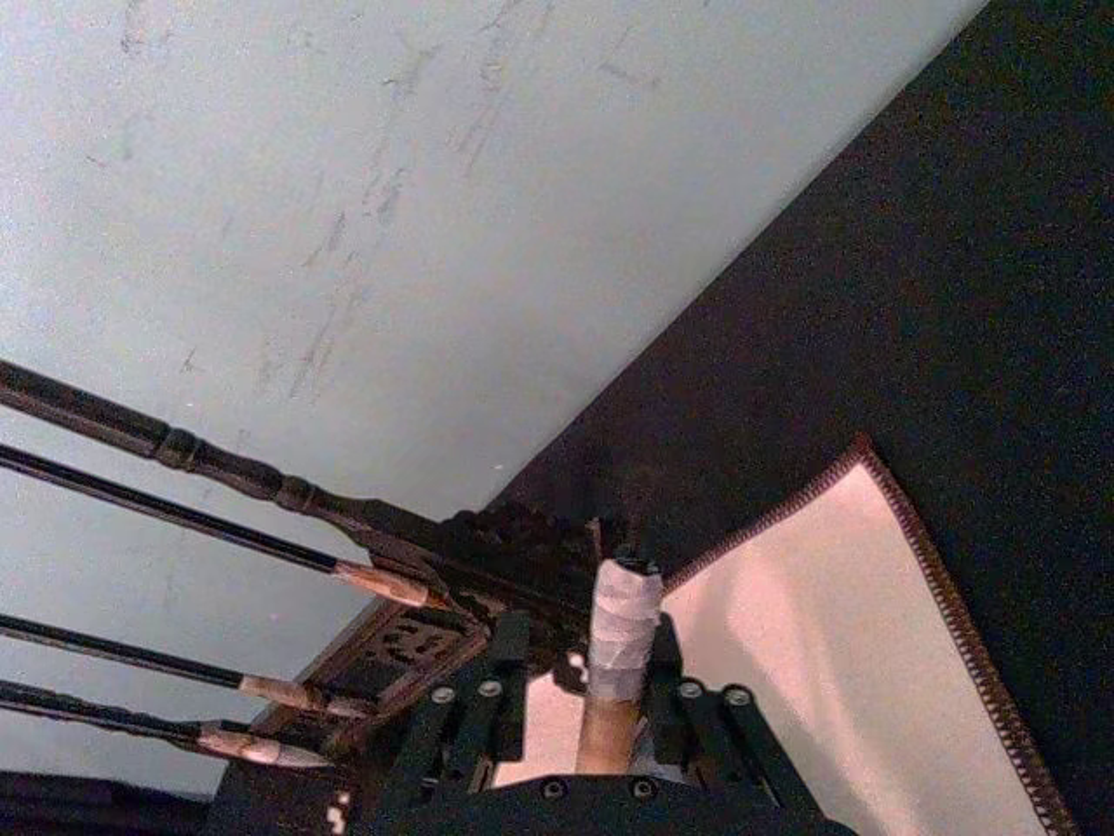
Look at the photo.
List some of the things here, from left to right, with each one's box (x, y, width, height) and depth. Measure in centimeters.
1. calligraphy brush: [0, 615, 374, 103]; 33.6 cm
2. calligraphy brush: [0, 679, 332, 89]; 37.6 cm
3. calligraphy brush: [0, 444, 453, 166]; 26.6 cm
4. white cloth mat: [498, 442, 578, 394]; 22.1 cm

